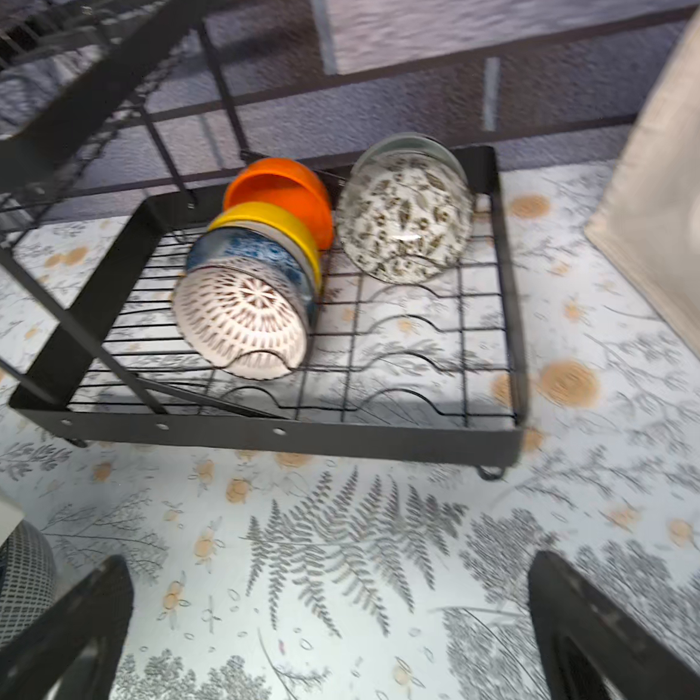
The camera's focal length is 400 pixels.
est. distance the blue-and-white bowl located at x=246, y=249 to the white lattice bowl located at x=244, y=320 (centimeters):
9.1
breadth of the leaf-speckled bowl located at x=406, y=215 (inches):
4.7
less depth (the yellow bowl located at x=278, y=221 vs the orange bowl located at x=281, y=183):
yellow bowl
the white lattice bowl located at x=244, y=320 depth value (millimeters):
382
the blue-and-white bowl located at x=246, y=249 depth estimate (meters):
0.306
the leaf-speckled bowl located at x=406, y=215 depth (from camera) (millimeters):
356
